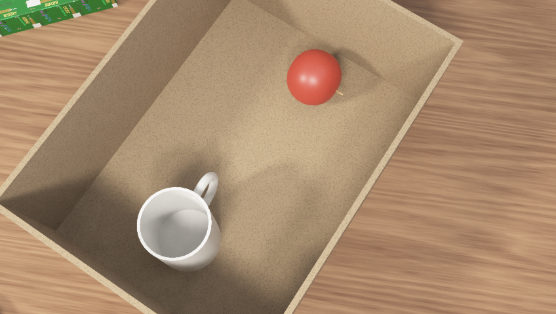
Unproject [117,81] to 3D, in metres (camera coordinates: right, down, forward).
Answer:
(-0.176, -0.083, 0.688)

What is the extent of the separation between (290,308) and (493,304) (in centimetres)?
29.5

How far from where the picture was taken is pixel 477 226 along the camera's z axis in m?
0.766

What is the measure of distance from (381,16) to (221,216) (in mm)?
301

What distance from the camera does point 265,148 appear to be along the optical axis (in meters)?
0.793

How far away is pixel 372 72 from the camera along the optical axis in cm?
81.9

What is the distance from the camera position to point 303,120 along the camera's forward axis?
2.636ft

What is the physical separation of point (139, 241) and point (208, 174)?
139mm

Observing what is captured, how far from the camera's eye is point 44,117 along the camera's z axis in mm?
810

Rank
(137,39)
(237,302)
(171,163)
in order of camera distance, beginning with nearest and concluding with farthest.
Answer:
(137,39) < (237,302) < (171,163)

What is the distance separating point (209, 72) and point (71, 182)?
0.740ft

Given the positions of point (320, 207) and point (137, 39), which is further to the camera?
point (320, 207)

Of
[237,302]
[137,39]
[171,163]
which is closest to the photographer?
[137,39]

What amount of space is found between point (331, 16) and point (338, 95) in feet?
0.354

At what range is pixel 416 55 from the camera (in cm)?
71.8

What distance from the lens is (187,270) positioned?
29.02 inches

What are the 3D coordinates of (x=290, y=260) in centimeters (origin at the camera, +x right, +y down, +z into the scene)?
(1.5, 12.4, 75.3)

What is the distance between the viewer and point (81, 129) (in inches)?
26.69

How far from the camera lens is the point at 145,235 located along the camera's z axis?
26.71 inches

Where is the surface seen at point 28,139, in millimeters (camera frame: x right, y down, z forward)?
(-317, -23, 802)

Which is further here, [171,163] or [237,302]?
[171,163]

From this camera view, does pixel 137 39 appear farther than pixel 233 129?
No

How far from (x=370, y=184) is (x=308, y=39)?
11.67 inches
